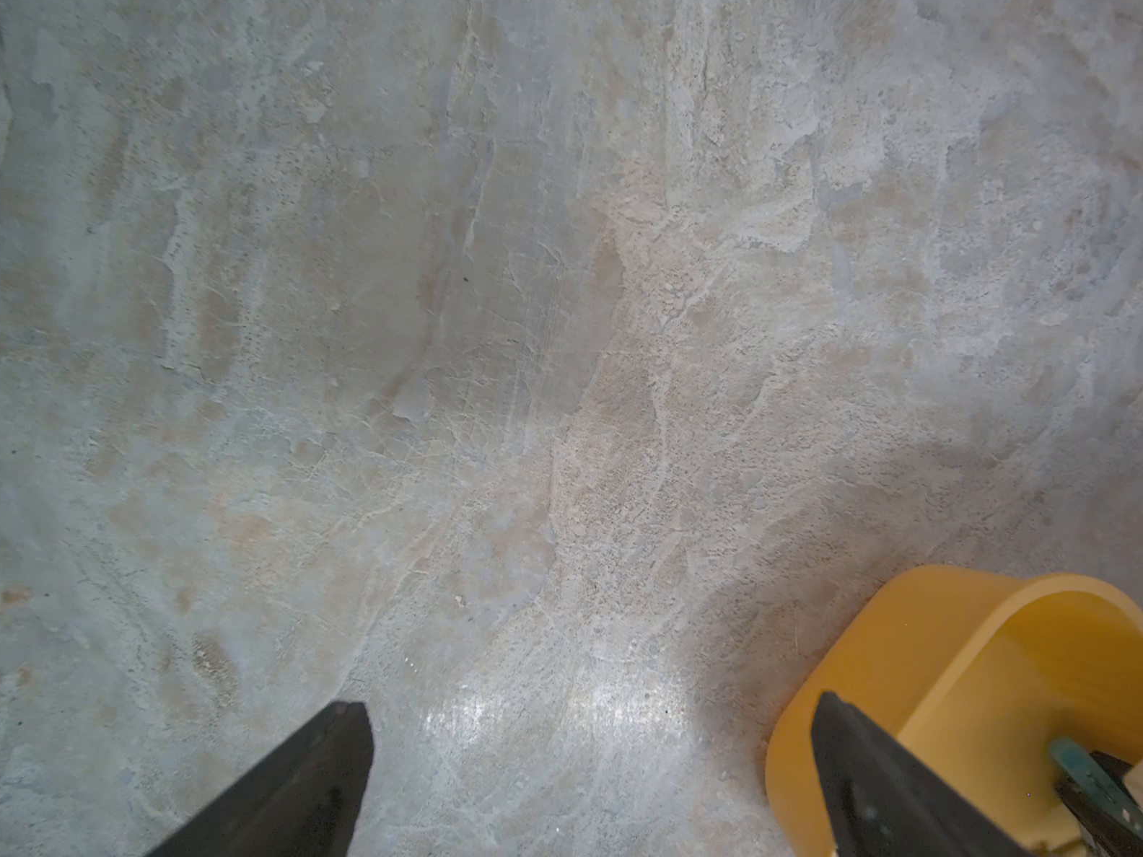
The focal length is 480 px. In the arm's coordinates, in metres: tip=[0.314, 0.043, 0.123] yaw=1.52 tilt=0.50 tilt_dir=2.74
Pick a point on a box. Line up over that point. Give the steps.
Box: at (893, 650)
Spot straight below the gripper: (547, 567)
Gap right in the image ≈ 0.129 m
Gap up in the image ≈ -0.024 m
Image right, in the arm's axes = (cos(yaw), sin(yaw)) = (cos(1.52), sin(1.52)) = (0.051, 0.999)
Image up, in the arm's axes = (-sin(yaw), cos(yaw)) = (-0.999, 0.051)
Move = gap right × image right + gap up × image up = 0.129 × (0.051, 0.999) + (-0.024) × (-0.999, 0.051) = (0.031, 0.128) m
Target = tip + move = (0.314, 0.043) + (0.031, 0.128) = (0.345, 0.171) m
Distance to move = √(0.031² + 0.128²) = 0.132 m
Lined up before the move (within 0.02 m)? 0.132 ≥ 0.02, so no
